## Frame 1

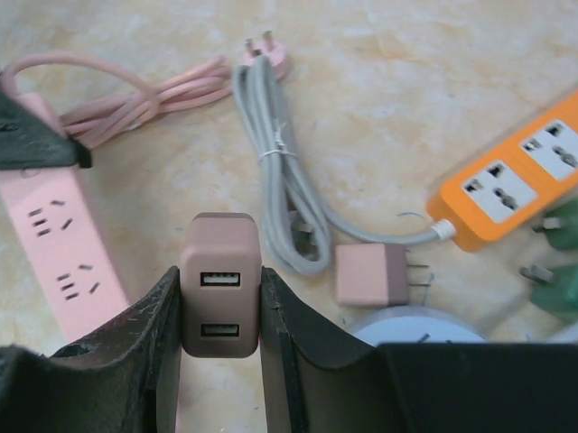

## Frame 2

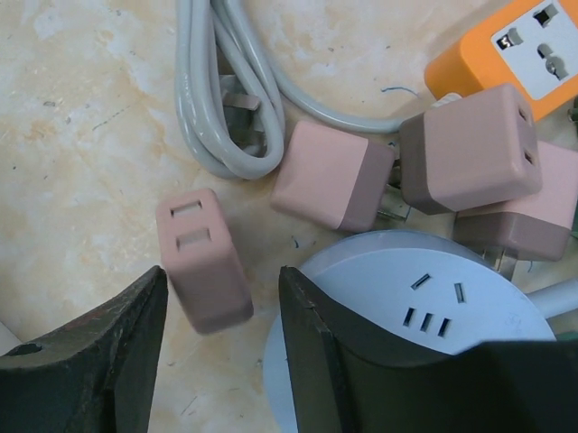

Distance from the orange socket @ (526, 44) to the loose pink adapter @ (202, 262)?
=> 16.3 centimeters or so.
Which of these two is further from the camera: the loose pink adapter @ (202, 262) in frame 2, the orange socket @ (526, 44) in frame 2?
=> The orange socket lies farther out.
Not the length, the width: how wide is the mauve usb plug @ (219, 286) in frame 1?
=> roughly 2.5 centimeters
